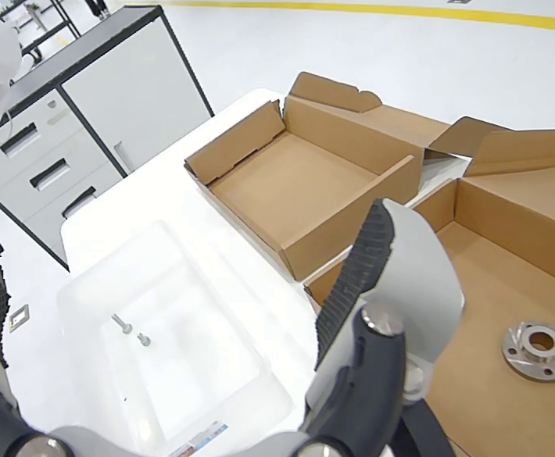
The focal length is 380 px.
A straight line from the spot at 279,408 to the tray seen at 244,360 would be 71 mm long.
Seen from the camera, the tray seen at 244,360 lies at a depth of 464 mm.
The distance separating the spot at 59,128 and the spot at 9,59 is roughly 716 mm.
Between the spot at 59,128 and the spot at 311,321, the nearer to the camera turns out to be the spot at 311,321.
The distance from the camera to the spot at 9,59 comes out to 365 mm.
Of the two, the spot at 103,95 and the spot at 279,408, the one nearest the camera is the spot at 279,408.
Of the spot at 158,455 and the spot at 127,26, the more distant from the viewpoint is the spot at 127,26.
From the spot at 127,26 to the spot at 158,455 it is 1029 mm.
